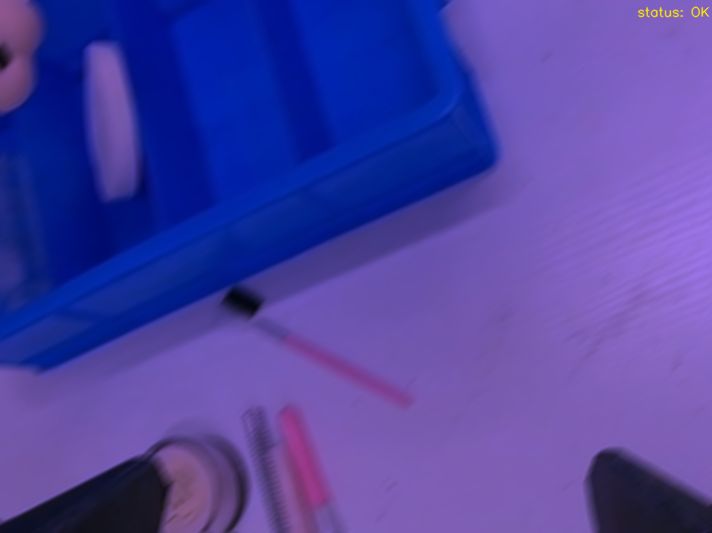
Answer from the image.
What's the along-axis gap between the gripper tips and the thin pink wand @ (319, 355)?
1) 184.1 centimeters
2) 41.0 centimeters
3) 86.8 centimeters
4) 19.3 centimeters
4) 19.3 centimeters
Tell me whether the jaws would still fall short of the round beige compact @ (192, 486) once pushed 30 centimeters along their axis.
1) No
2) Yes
1) No
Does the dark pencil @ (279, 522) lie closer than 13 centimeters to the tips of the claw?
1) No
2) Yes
1) No
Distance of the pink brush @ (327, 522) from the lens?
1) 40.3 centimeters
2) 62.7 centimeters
1) 40.3 centimeters
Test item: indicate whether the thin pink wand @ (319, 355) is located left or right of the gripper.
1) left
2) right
1) left
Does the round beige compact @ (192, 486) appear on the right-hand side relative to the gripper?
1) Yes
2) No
2) No
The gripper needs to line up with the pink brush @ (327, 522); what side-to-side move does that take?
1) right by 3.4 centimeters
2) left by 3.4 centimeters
2) left by 3.4 centimeters
